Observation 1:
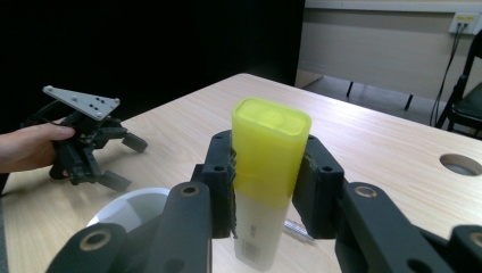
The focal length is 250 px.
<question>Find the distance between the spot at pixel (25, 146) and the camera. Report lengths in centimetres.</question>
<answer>33 cm</answer>
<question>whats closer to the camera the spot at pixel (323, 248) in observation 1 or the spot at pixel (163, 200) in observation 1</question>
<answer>the spot at pixel (163, 200) in observation 1</answer>
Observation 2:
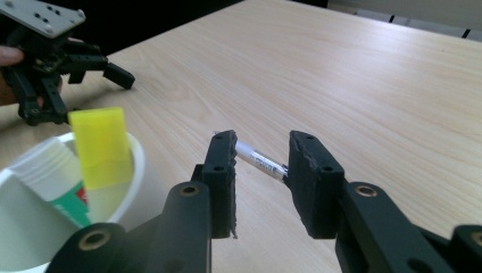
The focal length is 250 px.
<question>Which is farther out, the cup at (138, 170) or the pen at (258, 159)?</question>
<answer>the pen</answer>
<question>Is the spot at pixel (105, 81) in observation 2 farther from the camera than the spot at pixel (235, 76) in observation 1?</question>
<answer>no</answer>
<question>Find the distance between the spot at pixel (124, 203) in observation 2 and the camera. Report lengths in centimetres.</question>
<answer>11 cm</answer>
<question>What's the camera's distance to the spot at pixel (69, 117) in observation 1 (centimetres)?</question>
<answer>34 cm</answer>
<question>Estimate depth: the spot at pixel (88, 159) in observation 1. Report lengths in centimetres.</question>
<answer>34 cm</answer>
